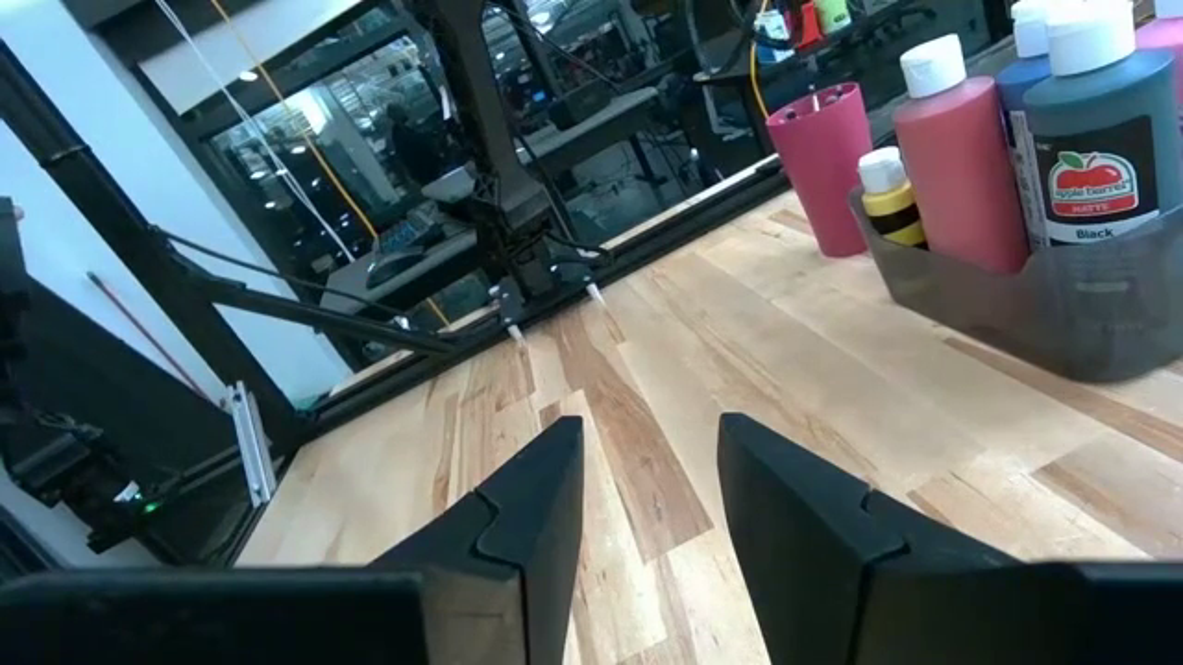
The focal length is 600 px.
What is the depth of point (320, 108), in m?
3.630
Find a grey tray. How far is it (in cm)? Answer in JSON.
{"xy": [1082, 314], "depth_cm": 27.8}
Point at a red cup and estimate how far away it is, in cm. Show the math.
Location: (819, 130)
Opposite edges: (809, 97), (865, 247)
Size in pixels = √((865 - 809)² + (247 - 97)²) = 160 px
Physical size ≈ 13.8 cm
Distance = focal length × physical size / size in pixels = 600 × 13.8 / 160 = 51.8 cm
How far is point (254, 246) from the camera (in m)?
3.588
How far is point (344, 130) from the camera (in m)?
3.696
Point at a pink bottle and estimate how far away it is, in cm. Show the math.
Location: (951, 130)
Opposite edges: (932, 40), (977, 265)
Size in pixels = √((977 - 932)² + (265 - 40)²) = 229 px
Physical size ≈ 12.4 cm
Distance = focal length × physical size / size in pixels = 600 × 12.4 / 229 = 32.5 cm
